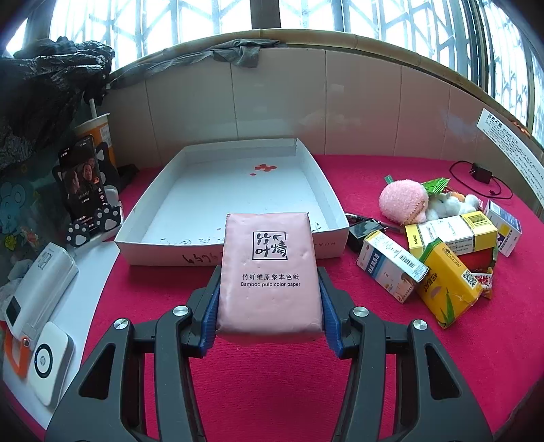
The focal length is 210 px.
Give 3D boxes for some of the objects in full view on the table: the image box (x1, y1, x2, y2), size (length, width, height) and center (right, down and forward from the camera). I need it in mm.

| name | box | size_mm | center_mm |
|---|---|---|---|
| white medicine box | [356, 231, 428, 303] | [66, 27, 37] | [113, 46, 175] |

